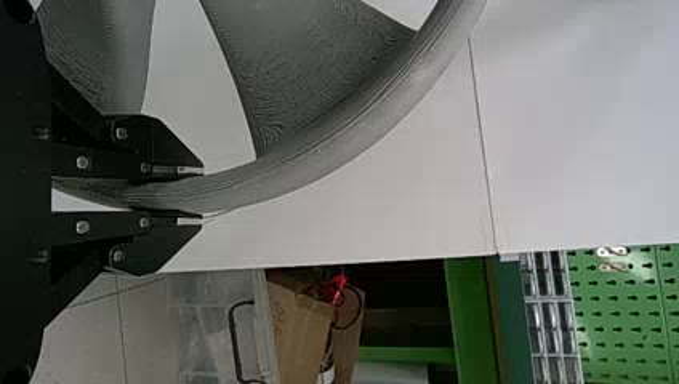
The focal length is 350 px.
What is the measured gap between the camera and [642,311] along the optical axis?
1038 millimetres

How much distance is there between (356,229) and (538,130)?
23.5cm

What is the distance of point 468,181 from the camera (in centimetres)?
39.5

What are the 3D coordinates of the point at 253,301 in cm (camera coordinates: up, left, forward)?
(-25.3, 20.8, 82.1)

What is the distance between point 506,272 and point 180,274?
79.9 centimetres

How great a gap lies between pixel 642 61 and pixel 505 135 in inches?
5.60

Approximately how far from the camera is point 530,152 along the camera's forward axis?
1.228 ft

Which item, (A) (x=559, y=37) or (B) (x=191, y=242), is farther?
(B) (x=191, y=242)

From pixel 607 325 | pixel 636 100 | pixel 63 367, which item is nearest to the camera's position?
pixel 636 100

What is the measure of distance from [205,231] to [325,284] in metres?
0.438

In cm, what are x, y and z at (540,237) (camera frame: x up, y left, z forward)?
(-4.6, -21.6, 37.3)

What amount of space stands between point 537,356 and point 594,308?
260mm

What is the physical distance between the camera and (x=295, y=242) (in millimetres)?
465

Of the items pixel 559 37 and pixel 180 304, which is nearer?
pixel 559 37

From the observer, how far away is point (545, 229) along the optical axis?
0.371 m

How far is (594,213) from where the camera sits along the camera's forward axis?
0.356m

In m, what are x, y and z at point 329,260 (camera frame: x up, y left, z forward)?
(-0.084, 0.016, 0.450)

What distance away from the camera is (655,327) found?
3.373 feet

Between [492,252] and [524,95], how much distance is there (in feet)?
0.579

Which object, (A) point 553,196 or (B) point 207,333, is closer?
(A) point 553,196

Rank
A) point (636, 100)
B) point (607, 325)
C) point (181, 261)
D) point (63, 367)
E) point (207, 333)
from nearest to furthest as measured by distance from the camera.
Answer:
point (636, 100)
point (181, 261)
point (63, 367)
point (207, 333)
point (607, 325)

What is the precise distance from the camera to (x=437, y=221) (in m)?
0.407

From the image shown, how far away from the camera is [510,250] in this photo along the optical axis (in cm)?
38.3
